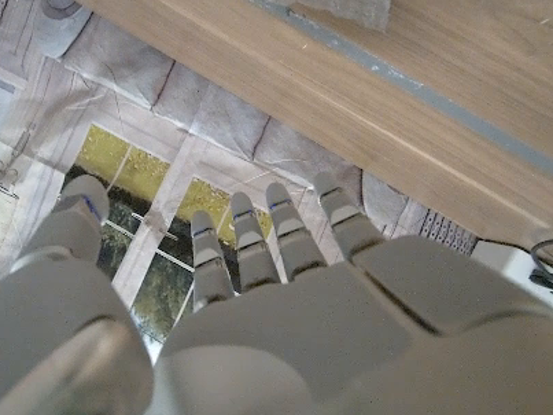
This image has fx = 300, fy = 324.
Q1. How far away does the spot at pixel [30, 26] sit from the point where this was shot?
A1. 46.8 centimeters.

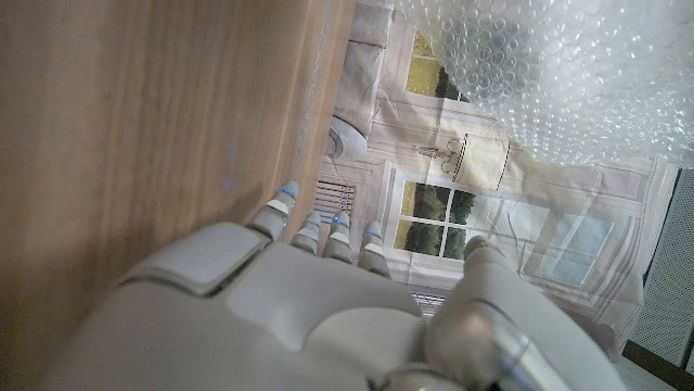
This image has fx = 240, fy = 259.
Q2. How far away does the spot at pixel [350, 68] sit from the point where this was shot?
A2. 56.9 centimeters.

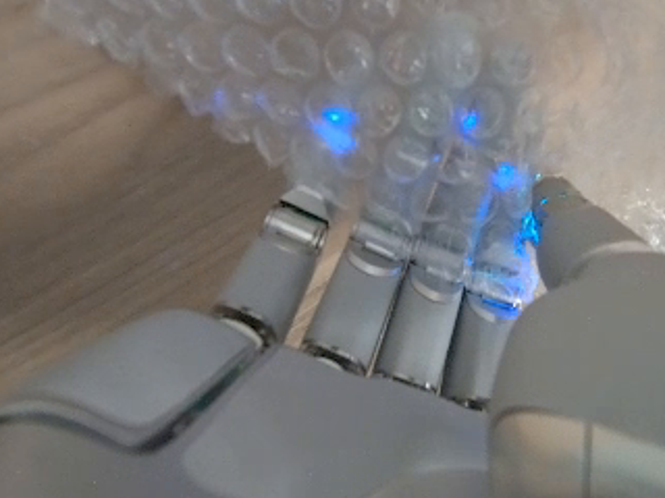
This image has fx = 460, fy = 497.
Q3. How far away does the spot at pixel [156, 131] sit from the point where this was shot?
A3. 15.3 centimeters.

